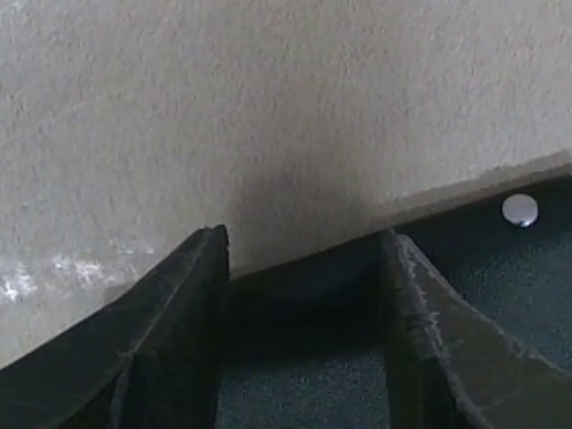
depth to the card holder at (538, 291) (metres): 0.15
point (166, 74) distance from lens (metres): 0.15
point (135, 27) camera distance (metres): 0.15
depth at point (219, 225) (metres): 0.16
